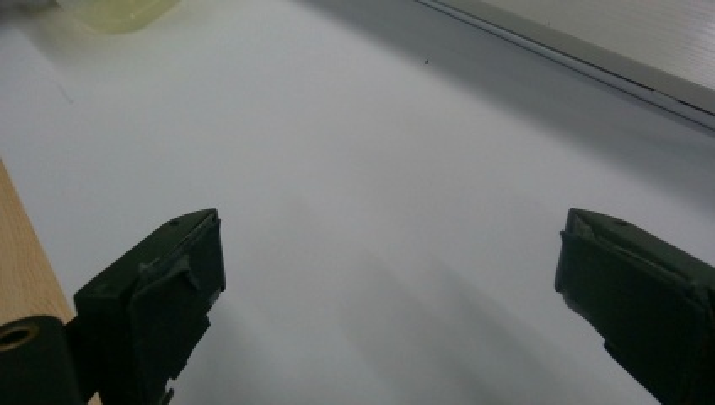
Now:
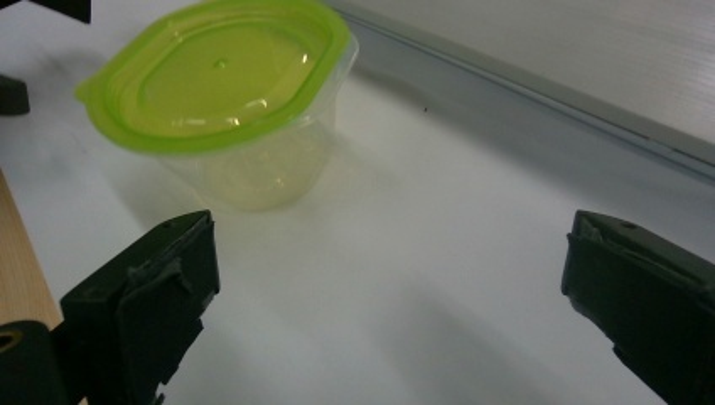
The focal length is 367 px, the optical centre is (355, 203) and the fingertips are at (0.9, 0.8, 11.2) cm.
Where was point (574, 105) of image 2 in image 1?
[579, 57]
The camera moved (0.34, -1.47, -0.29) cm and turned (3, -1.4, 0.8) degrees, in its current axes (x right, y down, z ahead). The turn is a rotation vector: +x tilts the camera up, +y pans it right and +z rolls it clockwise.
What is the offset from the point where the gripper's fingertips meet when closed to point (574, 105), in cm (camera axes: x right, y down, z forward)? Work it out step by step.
Match in image 1: (579, 57)
Lens distortion: small
Corrected for the turn = (579, 57) rotated by (-3, 1.4, -0.8) degrees = (585, 74)
Shift in y = 74 - 105 = -31 px
Pixels from centre = 74 - 203 = -129 px
Depth = (focal length * move down - pixels from centre * move ahead) / shift = (367 * (-1.47) - (-129) * (-0.29)) / (-31) = (-539.49 - 37.41) / (-31) = -576.9 / (-31) = 18.6 cm
Right of the camera = (x - centre x) * depth / focal length = (574 - 355) * 18.6 / 367 = 11.1 cm
Down from the camera = (y - centre y) * depth / focal length = (105 - 203) * 18.6 / 367 = -5.0 cm
Offset = (right, down, depth) - fingertips = (11.1, -5.0, 18.6) - (0.9, 0.8, 11.2) = (10.2, -5.8, 7.4) cm
Would the fingertips close on that exact spot? no
